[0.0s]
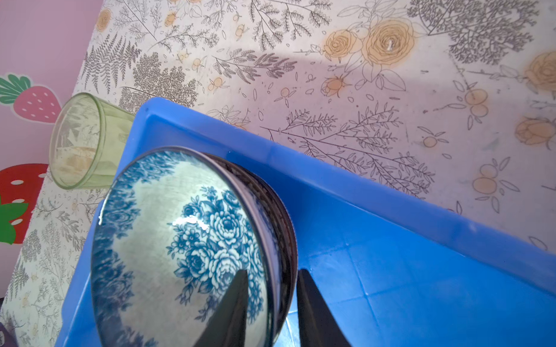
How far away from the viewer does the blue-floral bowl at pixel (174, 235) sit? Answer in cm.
13.7

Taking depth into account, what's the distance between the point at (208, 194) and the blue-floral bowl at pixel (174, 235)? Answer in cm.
3.7

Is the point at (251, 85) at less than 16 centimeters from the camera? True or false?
False

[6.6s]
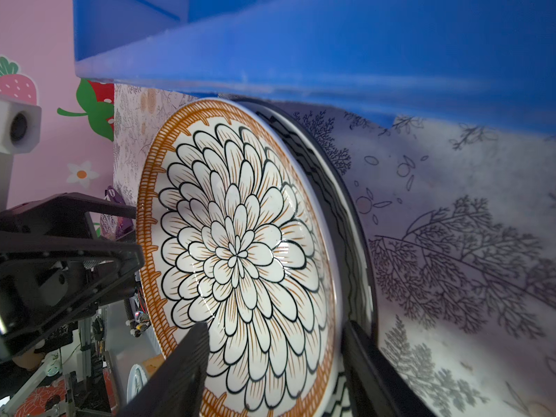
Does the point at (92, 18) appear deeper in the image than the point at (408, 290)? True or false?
True

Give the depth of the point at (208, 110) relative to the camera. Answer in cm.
14.7

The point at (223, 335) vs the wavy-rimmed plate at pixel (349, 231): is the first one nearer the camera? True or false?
False

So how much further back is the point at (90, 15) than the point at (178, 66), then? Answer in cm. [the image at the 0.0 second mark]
12.2

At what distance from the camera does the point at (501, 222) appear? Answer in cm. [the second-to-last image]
14.2

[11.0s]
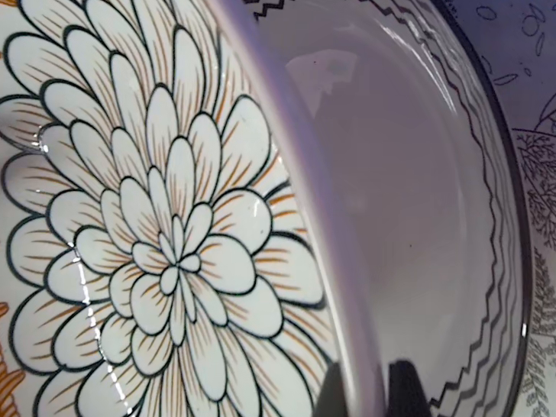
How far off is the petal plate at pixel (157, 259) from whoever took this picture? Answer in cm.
18.0

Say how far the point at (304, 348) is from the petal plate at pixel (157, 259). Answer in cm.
6.9

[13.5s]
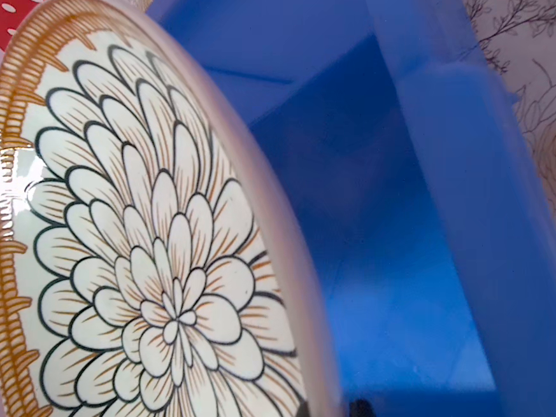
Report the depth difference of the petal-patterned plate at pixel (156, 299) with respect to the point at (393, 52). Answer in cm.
9.0

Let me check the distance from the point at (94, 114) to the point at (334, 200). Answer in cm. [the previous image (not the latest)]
13.5

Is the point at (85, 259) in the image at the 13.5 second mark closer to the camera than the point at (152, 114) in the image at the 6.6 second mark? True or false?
True

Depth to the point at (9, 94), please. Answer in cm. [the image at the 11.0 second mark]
19.9

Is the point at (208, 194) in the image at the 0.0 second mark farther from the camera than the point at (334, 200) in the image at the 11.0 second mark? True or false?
True

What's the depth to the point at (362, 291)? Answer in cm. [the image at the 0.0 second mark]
16.2

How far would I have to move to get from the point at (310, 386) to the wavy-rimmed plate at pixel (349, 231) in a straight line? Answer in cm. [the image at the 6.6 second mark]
9.3

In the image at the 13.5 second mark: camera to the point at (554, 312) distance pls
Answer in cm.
7.5

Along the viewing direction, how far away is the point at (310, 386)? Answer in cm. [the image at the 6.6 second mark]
13.4

